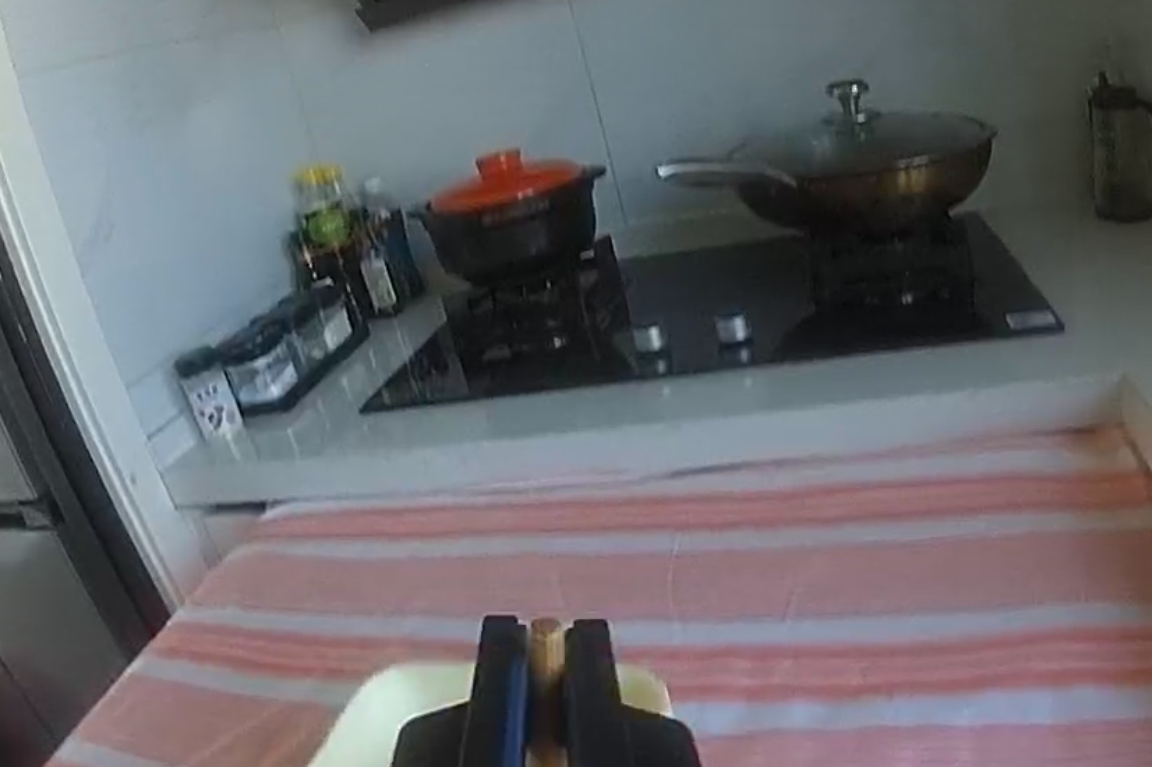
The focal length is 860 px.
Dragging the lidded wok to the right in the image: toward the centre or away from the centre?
Away from the centre
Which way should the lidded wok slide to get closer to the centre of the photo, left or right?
Left
